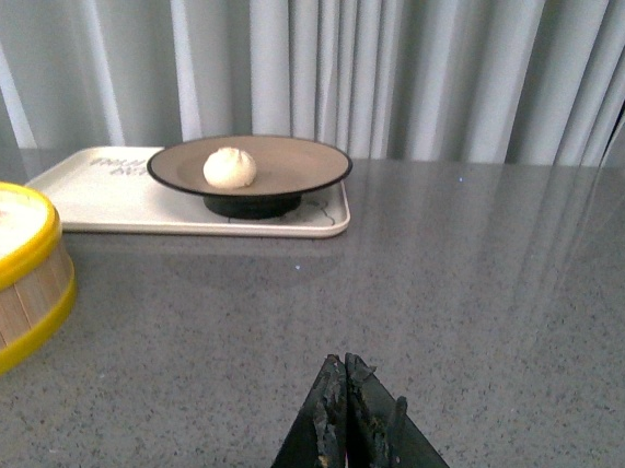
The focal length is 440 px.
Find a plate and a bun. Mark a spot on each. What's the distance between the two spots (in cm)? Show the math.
Plate: pixel (297, 163), depth ~ 56.1 cm
Bun: pixel (229, 167), depth ~ 47.7 cm
Gap in the image plane ~ 7.8 cm
Depth gap = 56.1 - 47.7 = 8.4 cm
Distance = sqrt(gap in the image plane**2 + depth gap**2) = sqrt(7.8**2 + 8.4**2) = 11.5 cm
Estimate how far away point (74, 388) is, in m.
0.260
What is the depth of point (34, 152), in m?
0.713
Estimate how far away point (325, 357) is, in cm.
28.9
